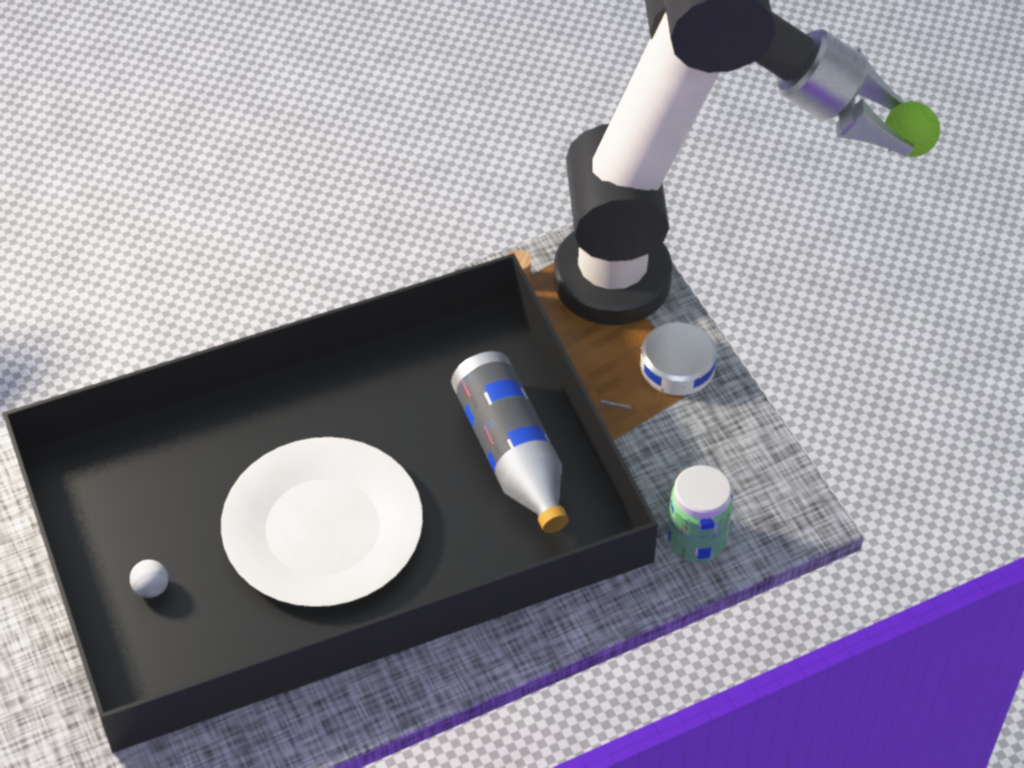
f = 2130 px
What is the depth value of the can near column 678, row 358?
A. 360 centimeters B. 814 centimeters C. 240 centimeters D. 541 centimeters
C
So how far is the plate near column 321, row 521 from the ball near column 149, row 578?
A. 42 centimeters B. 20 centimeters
B
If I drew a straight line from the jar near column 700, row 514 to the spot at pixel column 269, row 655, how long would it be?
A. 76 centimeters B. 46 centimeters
B
